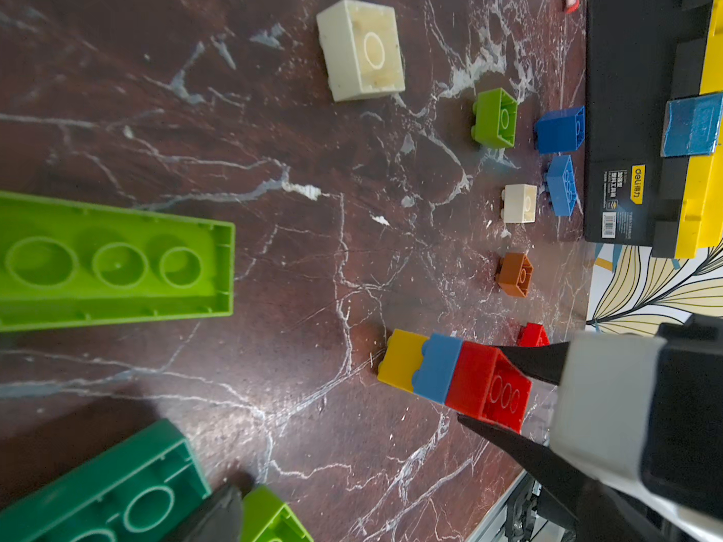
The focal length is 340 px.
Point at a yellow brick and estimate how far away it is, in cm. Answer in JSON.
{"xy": [402, 362], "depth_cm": 20.2}
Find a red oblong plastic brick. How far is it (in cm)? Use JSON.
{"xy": [491, 387], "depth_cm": 16.2}
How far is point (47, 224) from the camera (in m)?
0.091
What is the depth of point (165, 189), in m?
0.119
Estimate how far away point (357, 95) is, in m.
0.155
